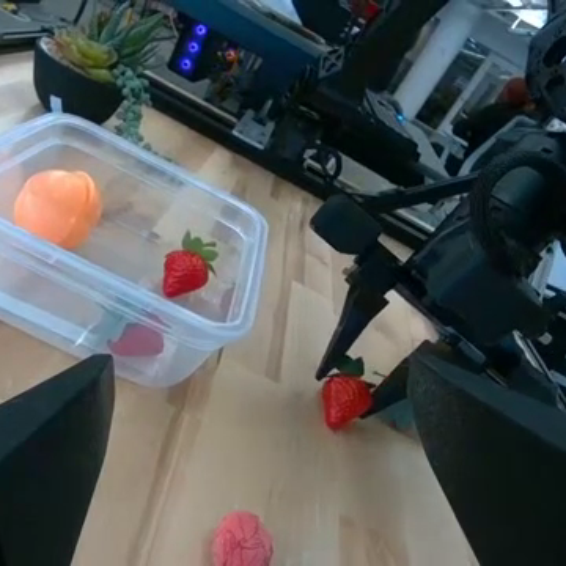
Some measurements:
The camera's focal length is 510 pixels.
does the gripper's pointing line pass within 1.2 inches of the strawberry
Answer in JSON.
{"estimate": false}

How far forward must the end effector still travel before its fingertips draw even with the round orange fruit (inches)? Answer in JSON.
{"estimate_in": 8.5}

How far left or right should I steer the arm to line up with the round orange fruit (inches)? Answer in JSON. Positive means right.
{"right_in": -4.3}

Suppose you drive the end effector forward by 6 inches. Would you still come up short of the strawberry? Answer in JSON.
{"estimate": true}

